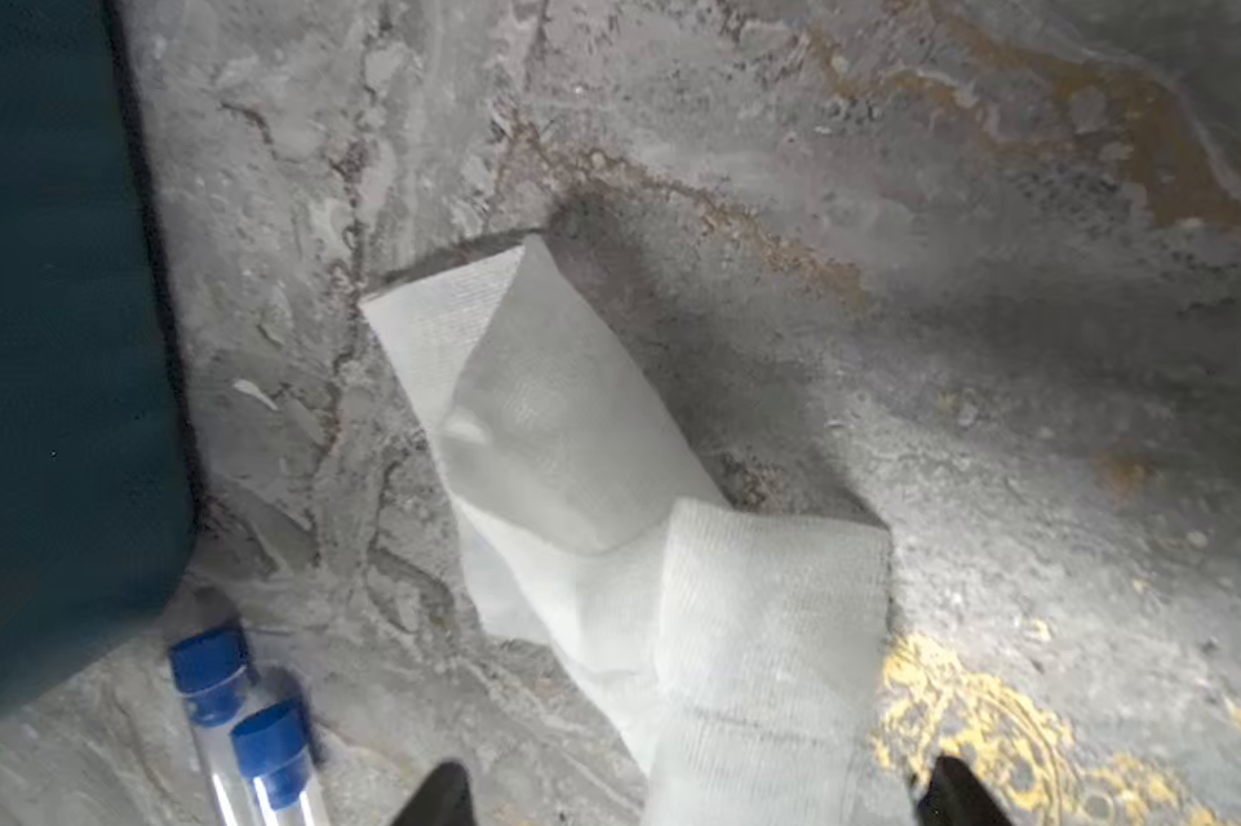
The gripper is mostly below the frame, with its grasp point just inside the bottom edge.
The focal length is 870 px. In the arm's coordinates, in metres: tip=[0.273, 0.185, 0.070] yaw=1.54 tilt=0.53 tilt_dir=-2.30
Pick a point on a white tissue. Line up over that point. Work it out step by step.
White tissue: pixel (728, 695)
Where the gripper would land: (840, 608)
Error right in the image ≈ -0.017 m
Error up in the image ≈ -0.013 m
Image right, in the arm's axes = (cos(yaw), sin(yaw)) = (cos(1.54), sin(1.54)) = (0.031, 1.000)
Image up, in the arm's axes = (-sin(yaw), cos(yaw)) = (-1.000, 0.031)
Move = error right · image right + error up · image up = -0.017 · (0.031, 1.000) + (-0.013) · (-1.000, 0.031) = (0.012, -0.017) m
Goal = tip + move = (0.273, 0.185) + (0.012, -0.017) = (0.285, 0.168) m
Length of the move = √(0.012² + (-0.017)²) = 0.021 m
Already lined up (within 0.02 m)? 0.021 ≥ 0.02, so no
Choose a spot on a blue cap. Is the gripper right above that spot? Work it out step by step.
Blue cap: pixel (271, 737)
Where the gripper would land: (840, 608)
Error right in the image ≈ -0.141 m
Error up in the image ≈ -0.059 m
Image right, in the arm's axes = (cos(yaw), sin(yaw)) = (cos(1.54), sin(1.54)) = (0.031, 1.000)
Image up, in the arm's axes = (-sin(yaw), cos(yaw)) = (-1.000, 0.031)
Move = error right · image right + error up · image up = -0.141 · (0.031, 1.000) + (-0.059) · (-1.000, 0.031) = (0.055, -0.143) m
Goal = tip + move = (0.273, 0.185) + (0.055, -0.143) = (0.328, 0.042) m
Length of the move = √(0.055² + (-0.143)²) = 0.153 m
Lined up (within 0.02 m)? 0.153 ≥ 0.02, so no
